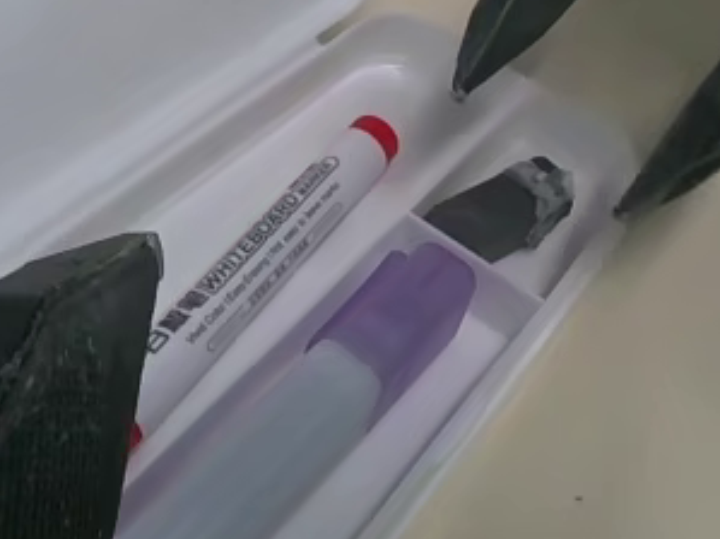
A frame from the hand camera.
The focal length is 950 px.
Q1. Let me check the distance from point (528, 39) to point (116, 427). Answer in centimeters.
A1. Approx. 16.9 centimetres.

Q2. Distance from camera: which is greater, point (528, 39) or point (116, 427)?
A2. Point (528, 39).

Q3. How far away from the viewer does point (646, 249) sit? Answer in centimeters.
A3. Approx. 23.9 centimetres.

